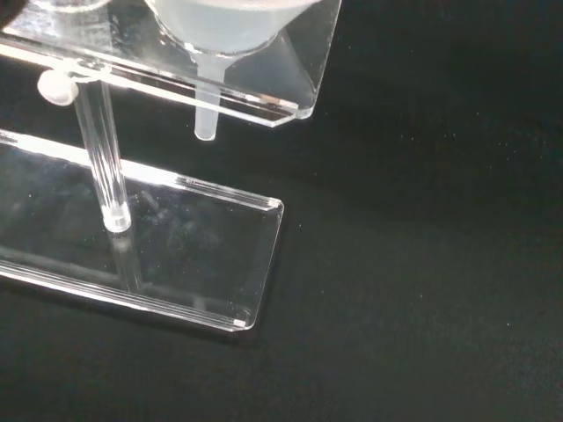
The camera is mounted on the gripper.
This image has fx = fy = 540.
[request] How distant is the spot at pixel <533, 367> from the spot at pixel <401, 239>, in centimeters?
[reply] ~11.2 cm
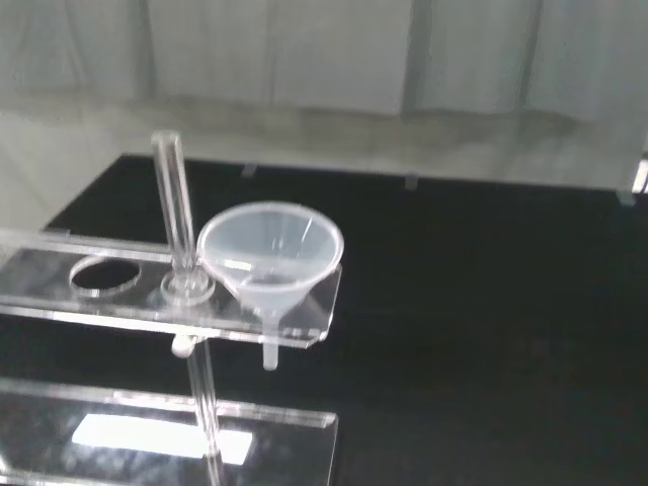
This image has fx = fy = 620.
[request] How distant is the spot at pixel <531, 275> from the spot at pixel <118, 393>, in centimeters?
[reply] ~46.5 cm
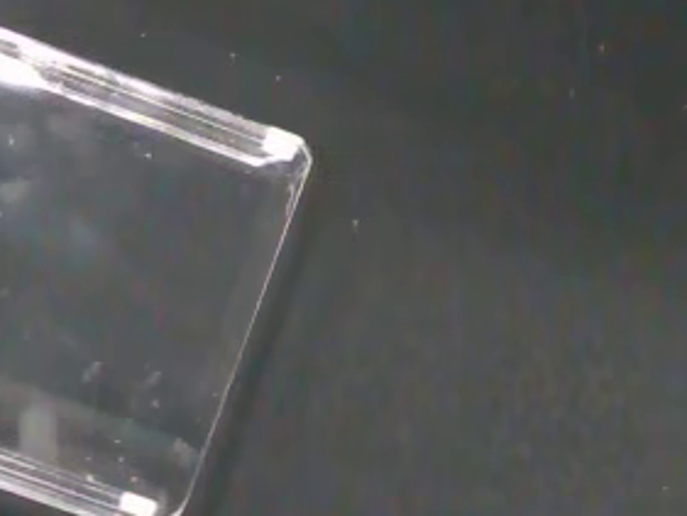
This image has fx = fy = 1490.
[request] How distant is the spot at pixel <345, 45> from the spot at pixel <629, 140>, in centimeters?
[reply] ~7.1 cm
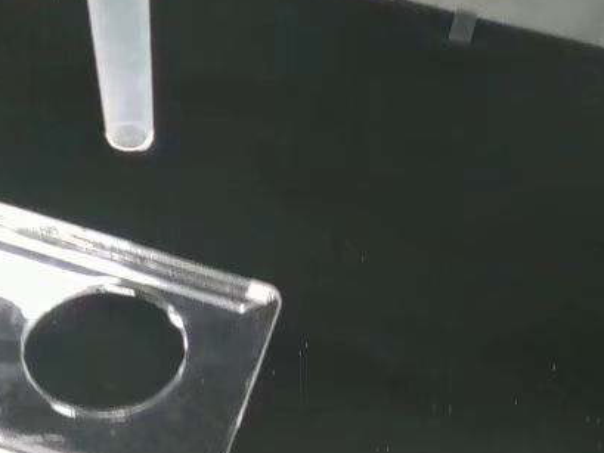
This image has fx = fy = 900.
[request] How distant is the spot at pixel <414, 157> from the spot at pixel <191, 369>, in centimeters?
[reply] ~39.0 cm
